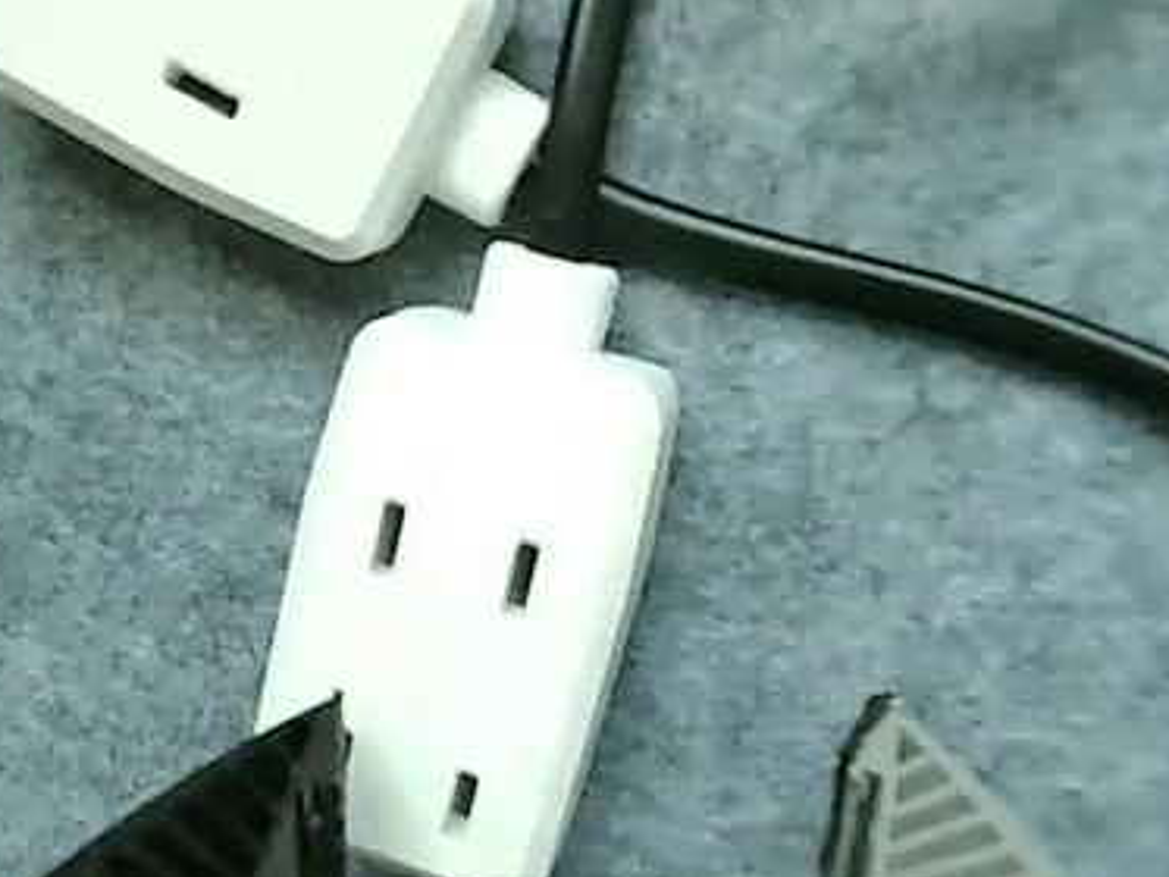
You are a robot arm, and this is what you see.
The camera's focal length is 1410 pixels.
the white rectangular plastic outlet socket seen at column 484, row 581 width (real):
3.3 centimeters.
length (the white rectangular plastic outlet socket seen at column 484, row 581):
6.0 centimeters.
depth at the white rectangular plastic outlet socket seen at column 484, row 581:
13.1 centimeters.
